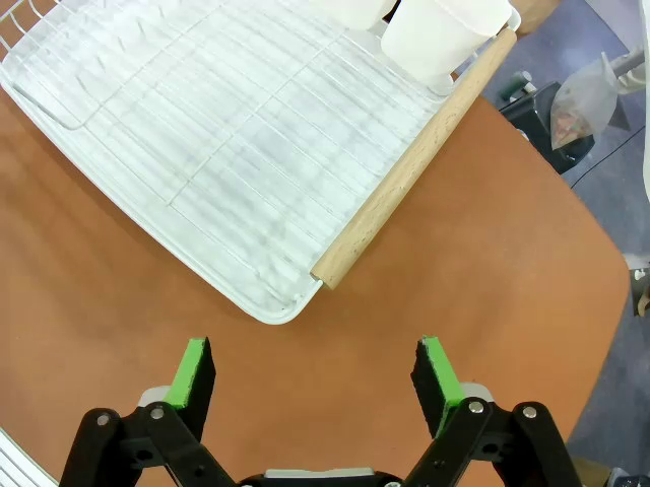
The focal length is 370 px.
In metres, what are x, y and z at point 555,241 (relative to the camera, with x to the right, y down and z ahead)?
(0.256, -0.010, 0.360)

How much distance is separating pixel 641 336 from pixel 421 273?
70.72 inches

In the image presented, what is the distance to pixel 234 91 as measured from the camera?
0.313 metres

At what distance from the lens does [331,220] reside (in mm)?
316

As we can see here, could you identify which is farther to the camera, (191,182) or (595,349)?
(595,349)

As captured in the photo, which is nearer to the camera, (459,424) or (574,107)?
(459,424)

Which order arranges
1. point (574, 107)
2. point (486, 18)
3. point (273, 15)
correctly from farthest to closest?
1. point (574, 107)
2. point (273, 15)
3. point (486, 18)

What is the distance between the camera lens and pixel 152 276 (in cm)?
28.5

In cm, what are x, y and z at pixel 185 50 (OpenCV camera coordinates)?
(-13.7, -19.6, 30.7)

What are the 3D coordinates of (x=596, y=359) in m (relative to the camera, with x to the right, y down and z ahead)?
(0.334, 0.134, 0.356)

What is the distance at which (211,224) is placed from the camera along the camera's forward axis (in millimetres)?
298

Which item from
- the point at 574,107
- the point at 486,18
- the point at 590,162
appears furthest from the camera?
the point at 590,162

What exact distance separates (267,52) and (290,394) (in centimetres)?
31.7

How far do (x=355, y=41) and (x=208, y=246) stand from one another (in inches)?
9.96

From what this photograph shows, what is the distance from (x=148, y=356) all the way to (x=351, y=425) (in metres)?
0.184

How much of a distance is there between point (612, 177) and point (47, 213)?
1.995 metres

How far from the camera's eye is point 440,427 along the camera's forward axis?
109 millimetres

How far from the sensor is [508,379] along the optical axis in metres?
0.333

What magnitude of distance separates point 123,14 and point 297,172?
271mm

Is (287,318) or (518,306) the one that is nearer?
(287,318)

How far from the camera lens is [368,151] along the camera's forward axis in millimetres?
329

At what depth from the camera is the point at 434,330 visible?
1.064 ft

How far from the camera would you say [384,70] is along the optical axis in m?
0.344
